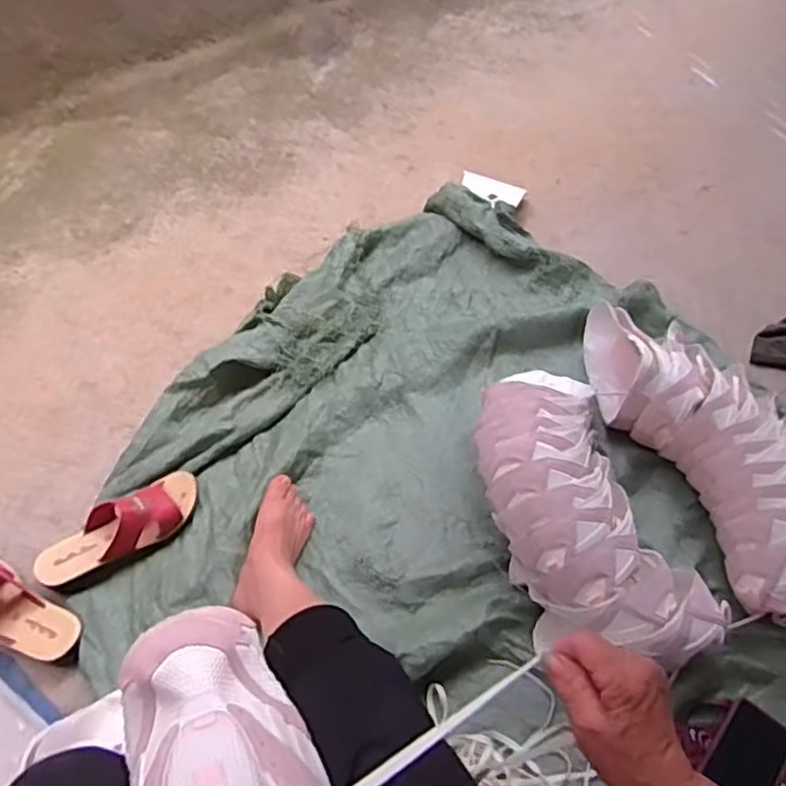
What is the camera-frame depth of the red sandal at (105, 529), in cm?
96.0
